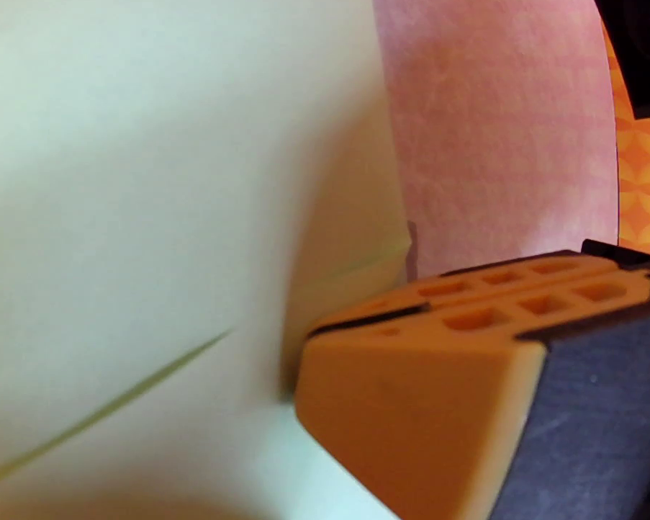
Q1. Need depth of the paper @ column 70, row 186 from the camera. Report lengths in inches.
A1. Roughly 2.0 in from the viewpoint.

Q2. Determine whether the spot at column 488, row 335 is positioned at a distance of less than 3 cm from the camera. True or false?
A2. false

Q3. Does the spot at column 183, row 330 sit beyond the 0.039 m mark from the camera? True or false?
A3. true

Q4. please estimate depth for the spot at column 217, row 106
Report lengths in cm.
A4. Approximately 6.6 cm.

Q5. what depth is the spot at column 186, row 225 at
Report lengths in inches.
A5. 2.5 in.

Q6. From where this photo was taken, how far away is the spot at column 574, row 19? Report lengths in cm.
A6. 26.1 cm from the camera.

